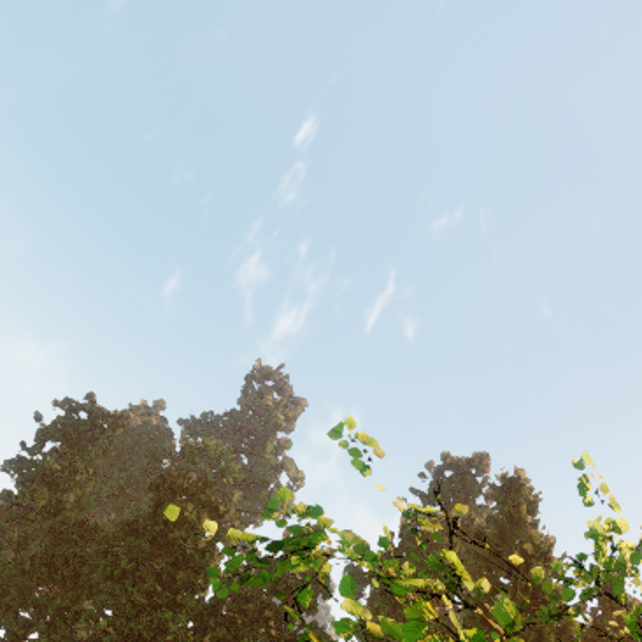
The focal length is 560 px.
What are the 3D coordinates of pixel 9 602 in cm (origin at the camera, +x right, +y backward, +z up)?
(-2067, -3524, -1902)

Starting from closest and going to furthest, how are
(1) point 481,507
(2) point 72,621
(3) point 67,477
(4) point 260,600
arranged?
1. (2) point 72,621
2. (4) point 260,600
3. (3) point 67,477
4. (1) point 481,507

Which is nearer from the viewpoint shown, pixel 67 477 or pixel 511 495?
pixel 511 495

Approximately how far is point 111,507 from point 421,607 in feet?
208

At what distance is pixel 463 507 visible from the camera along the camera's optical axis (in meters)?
6.27

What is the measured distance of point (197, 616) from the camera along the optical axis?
3640cm

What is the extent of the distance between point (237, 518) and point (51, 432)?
18.2 metres

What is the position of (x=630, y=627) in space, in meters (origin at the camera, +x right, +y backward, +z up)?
(3.46, -5.63, -3.45)

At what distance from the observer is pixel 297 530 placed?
5.97 metres

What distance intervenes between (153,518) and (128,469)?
22532 mm

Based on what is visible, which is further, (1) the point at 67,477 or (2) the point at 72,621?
(1) the point at 67,477

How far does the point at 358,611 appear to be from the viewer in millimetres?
4620

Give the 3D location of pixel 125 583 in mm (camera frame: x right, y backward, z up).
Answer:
(-13004, -35203, -17747)

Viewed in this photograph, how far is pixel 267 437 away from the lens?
69.9 meters

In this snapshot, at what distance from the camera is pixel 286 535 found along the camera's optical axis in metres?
46.9

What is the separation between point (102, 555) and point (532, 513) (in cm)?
3151

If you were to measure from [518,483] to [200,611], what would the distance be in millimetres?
26133

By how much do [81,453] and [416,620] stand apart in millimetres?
48351

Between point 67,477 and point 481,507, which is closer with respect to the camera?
point 67,477

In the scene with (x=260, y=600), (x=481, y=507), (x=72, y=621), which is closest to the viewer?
(x=72, y=621)

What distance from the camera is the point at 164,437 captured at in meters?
71.8

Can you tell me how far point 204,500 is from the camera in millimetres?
43066

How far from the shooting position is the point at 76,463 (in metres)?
47.3
